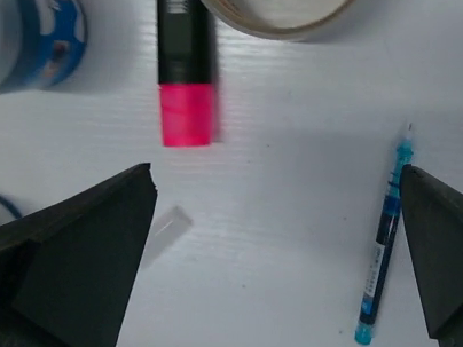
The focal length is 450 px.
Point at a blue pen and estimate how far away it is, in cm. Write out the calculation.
Location: (391, 207)
Opposite edges: (362, 343), (409, 126)
Apparent size = √((409 − 362)² + (343 − 126)²) = 222 px
True size ≈ 12.2 cm
Depth = focal length × true size ÷ apparent size = 450 × 12.2 ÷ 222 = 24.7 cm
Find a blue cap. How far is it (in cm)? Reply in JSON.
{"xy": [363, 334], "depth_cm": 24.5}
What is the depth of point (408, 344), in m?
0.247
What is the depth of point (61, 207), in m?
0.104
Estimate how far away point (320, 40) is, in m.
0.227
